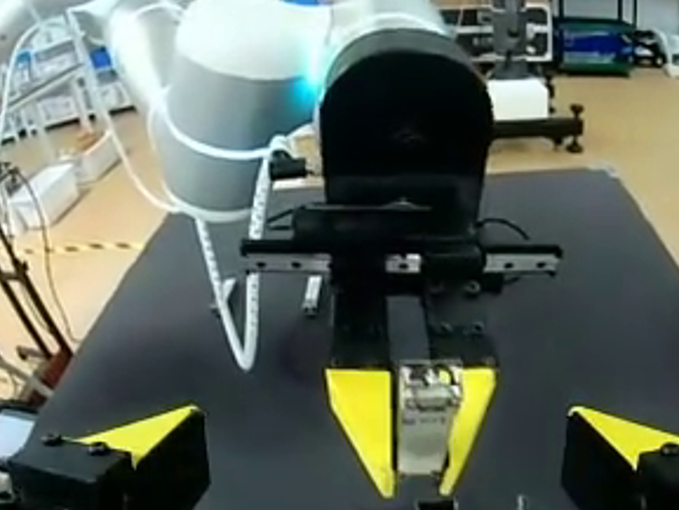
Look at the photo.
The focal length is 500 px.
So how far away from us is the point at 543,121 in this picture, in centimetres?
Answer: 214.5cm from the camera.
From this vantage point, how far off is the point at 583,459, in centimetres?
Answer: Its depth is about 9.7cm.
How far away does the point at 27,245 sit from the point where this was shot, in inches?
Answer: It's 100.9in away.
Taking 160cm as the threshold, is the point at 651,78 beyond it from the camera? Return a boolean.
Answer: True
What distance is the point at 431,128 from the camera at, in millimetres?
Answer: 188mm from the camera.
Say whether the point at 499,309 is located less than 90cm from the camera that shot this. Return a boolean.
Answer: True
